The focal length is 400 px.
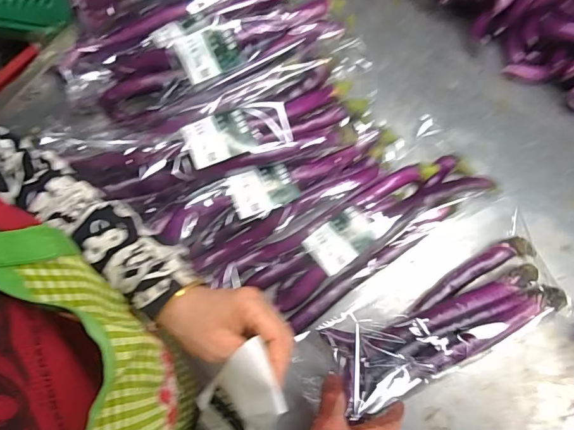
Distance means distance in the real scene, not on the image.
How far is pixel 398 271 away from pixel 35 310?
418mm

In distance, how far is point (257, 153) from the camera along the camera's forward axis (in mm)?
520

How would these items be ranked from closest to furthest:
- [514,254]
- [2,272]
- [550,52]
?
[2,272]
[514,254]
[550,52]

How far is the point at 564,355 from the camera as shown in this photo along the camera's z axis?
514 mm

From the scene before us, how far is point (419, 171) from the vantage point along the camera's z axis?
0.544 meters

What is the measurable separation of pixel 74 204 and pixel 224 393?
218 millimetres

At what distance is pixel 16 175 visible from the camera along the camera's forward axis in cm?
36.6

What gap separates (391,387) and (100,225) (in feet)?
1.133

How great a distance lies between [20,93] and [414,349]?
67.4cm

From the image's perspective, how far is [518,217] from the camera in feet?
1.819

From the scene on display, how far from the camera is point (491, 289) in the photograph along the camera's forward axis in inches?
19.47

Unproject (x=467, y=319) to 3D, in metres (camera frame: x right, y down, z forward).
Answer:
(0.232, 0.133, 0.510)

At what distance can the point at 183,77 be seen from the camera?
0.572m

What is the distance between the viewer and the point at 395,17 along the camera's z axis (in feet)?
2.115

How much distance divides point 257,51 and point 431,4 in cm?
29.6

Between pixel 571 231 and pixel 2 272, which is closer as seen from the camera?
pixel 2 272

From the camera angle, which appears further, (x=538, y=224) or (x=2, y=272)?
(x=538, y=224)

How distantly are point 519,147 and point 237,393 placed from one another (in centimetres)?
51.4

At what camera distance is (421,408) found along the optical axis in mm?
506

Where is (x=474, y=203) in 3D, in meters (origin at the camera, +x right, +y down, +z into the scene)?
(0.256, -0.015, 0.541)

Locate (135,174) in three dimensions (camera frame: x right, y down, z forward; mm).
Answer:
(-186, -50, 504)

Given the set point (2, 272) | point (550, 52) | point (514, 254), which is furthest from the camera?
point (550, 52)

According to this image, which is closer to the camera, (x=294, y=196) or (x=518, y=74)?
(x=294, y=196)
